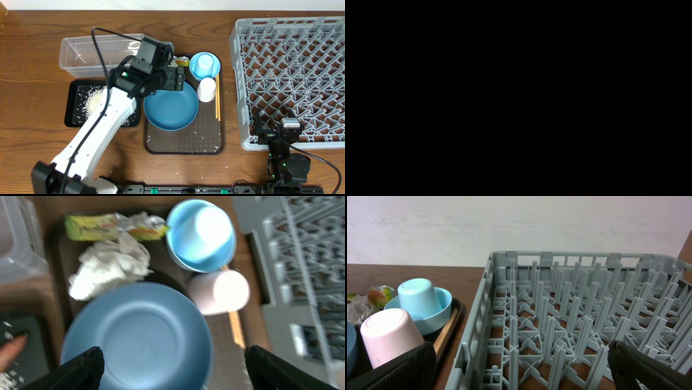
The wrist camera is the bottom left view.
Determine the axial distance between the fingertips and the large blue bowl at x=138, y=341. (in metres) 0.147 metres
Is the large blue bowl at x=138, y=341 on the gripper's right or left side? left
